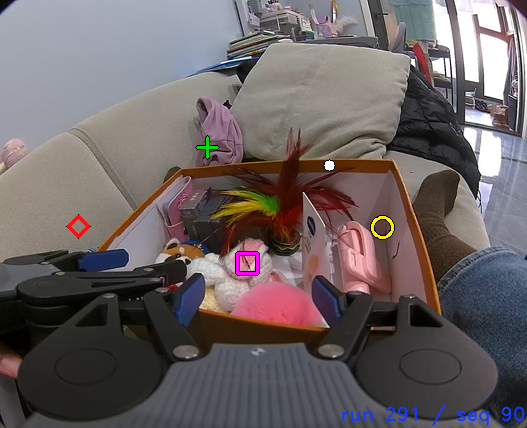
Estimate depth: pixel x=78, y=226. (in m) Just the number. 0.390
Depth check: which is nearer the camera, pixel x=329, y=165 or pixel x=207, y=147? pixel x=329, y=165
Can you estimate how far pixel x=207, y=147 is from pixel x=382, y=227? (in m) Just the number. 0.422
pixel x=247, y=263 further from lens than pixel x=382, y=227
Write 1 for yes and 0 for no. 0
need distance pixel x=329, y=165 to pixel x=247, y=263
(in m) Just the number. 0.141
